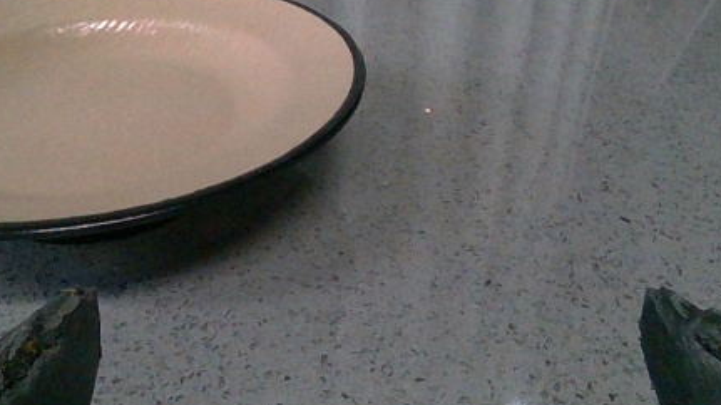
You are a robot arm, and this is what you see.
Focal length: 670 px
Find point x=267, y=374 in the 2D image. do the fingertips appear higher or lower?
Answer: The fingertips are higher in the 2D image.
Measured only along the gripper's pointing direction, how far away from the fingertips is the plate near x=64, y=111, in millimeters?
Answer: About 193 millimeters along the axis.
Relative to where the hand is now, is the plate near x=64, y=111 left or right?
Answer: The answer is left.
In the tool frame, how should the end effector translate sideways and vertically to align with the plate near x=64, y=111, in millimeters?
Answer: You'd move 115 millimeters left and 62 millimeters down.
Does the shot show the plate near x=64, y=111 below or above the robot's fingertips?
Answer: The plate near x=64, y=111 appears above the robot's fingertips in the shot.
